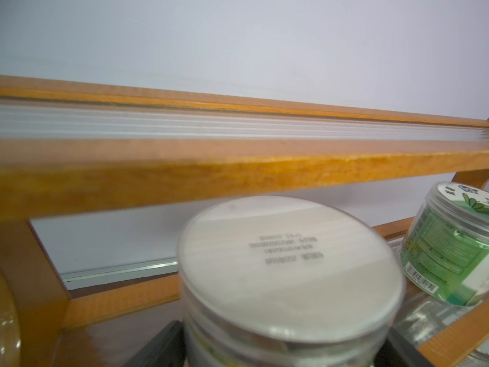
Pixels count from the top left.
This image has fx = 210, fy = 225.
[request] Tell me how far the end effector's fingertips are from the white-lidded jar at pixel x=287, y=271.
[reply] around 1.3 in
